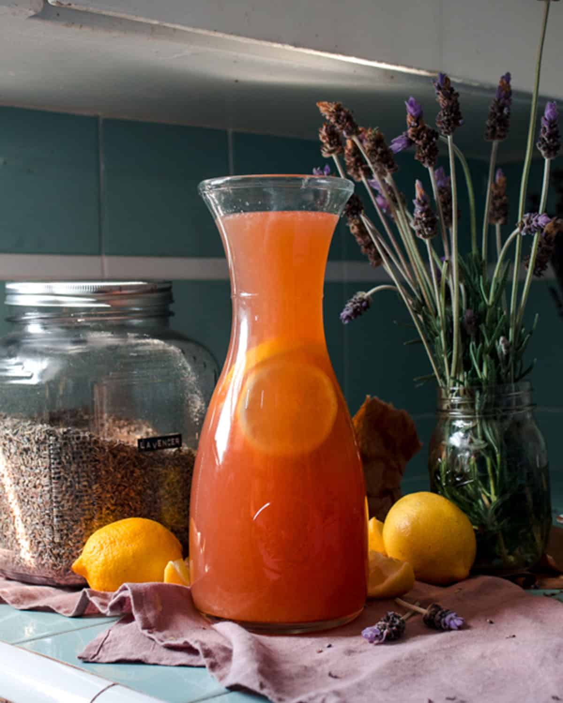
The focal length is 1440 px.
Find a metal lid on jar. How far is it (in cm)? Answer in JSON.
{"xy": [90, 293], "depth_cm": 94.0}
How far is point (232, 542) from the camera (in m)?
0.819
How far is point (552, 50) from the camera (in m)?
1.099
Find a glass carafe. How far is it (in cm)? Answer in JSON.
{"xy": [278, 422], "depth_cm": 81.4}
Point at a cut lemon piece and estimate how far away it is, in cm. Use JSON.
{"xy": [287, 406], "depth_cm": 81.6}
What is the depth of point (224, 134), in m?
1.251
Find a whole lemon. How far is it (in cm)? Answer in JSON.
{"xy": [127, 554], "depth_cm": 88.8}
